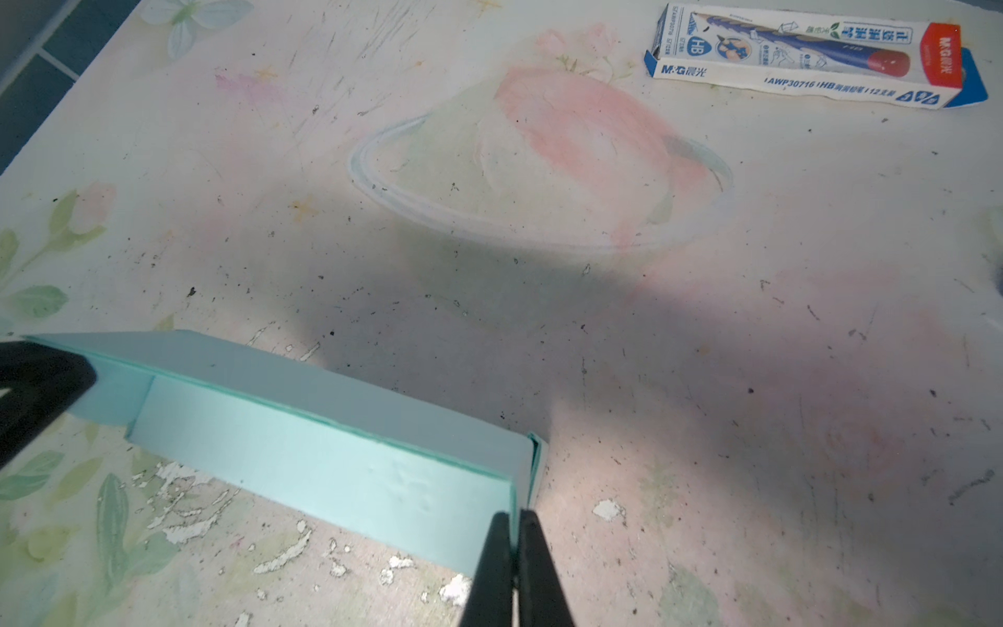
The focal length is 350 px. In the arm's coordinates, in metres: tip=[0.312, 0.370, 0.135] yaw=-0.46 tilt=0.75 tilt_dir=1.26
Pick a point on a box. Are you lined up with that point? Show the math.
Box: at (792, 53)
Where the gripper would land if lowered vertically: (535, 477)
Offset right in the image ≈ 0.181 m
Offset up in the image ≈ 0.252 m
Image right, in the arm's axes = (cos(yaw), sin(yaw)) = (cos(-0.46), sin(-0.46)) = (0.896, -0.444)
Image up, in the arm's axes = (-sin(yaw), cos(yaw)) = (0.444, 0.896)
Move = offset right · image right + offset up · image up = 0.181 · (0.896, -0.444) + 0.252 · (0.444, 0.896) = (0.274, 0.145) m
New position = tip + move = (0.312, 0.370) + (0.274, 0.145) = (0.586, 0.515) m
Length of the move = √(0.274² + 0.145²) = 0.310 m
Lined up (within 0.02 m)? 0.310 ≥ 0.02, so no
